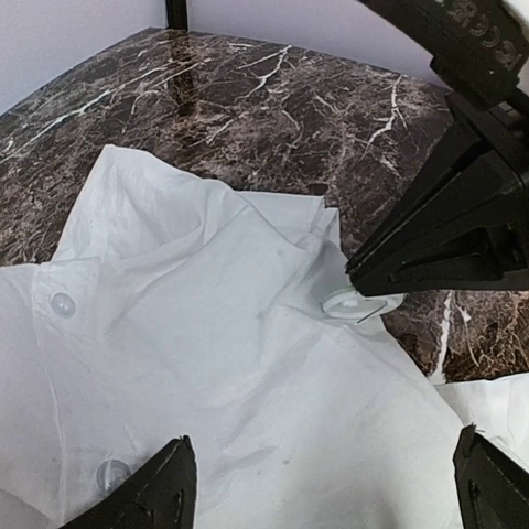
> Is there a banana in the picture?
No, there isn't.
> how far is the shirt near (184, 342) away from the gripper tips
(Unit: centimetres)
roughly 9.1 centimetres
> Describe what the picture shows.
A white garment with buttons lies on a dark marbled surface, with a black robotic gripper reaching in from the right and black gripper fingers at the bottom edge.
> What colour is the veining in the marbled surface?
The veining is white.
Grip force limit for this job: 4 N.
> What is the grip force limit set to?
4 N
